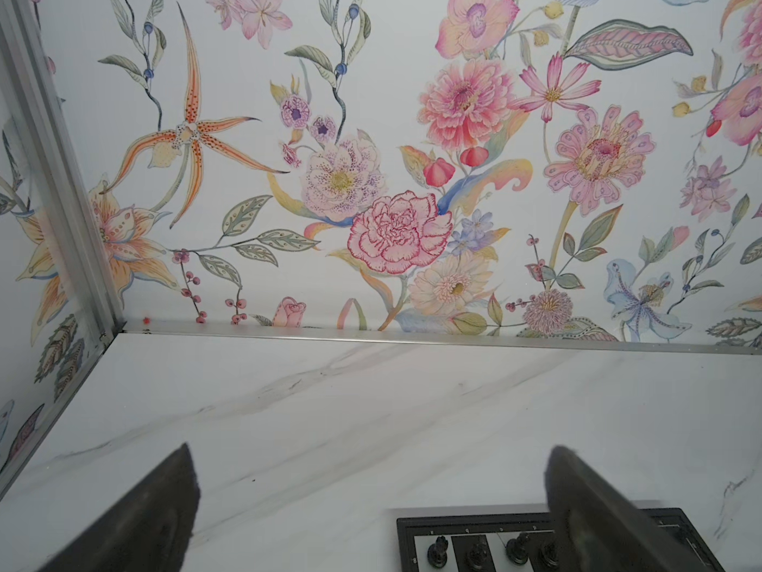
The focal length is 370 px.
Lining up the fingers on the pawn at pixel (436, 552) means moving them 6.2 centimetres to the right and 28.2 centimetres down.
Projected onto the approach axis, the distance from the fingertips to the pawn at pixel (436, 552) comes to 12.4 centimetres.
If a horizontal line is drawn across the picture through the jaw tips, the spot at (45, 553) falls below it.
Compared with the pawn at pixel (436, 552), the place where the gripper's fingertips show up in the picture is higher.
